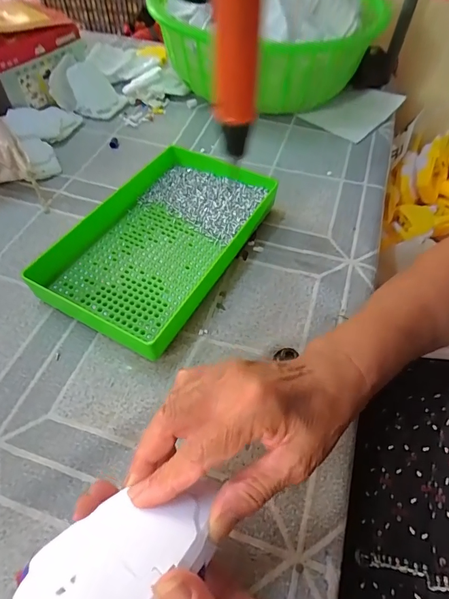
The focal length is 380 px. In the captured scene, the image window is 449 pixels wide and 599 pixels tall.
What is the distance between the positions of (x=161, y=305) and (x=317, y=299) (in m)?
0.148

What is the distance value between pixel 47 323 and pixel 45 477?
0.133 metres

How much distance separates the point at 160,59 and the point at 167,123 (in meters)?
0.139

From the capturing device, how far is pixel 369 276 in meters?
0.384

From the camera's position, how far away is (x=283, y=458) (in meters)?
0.208

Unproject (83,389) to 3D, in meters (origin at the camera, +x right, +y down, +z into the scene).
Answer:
(-0.115, 0.073, 0.312)

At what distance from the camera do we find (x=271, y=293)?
1.226ft

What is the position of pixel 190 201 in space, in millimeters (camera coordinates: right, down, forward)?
(-38, -108, 418)

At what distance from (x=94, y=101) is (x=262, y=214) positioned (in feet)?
0.987

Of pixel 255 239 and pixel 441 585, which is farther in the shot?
pixel 255 239

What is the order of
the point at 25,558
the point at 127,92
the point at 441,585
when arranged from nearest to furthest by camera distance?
the point at 441,585 < the point at 25,558 < the point at 127,92

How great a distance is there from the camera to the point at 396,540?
0.807 feet

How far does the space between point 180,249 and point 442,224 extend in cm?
39.8

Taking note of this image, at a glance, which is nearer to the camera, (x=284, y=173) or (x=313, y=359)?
(x=313, y=359)

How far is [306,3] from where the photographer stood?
371 millimetres

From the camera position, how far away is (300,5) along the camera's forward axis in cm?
38.6

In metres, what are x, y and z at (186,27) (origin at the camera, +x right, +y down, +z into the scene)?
(-0.041, -0.291, 0.409)

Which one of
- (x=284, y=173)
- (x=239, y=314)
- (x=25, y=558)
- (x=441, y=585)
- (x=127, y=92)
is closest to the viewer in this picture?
(x=441, y=585)

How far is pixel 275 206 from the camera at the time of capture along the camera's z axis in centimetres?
43.2

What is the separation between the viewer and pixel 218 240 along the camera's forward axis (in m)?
0.395

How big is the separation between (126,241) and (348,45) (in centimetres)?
33.3

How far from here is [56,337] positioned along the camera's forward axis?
0.338 metres
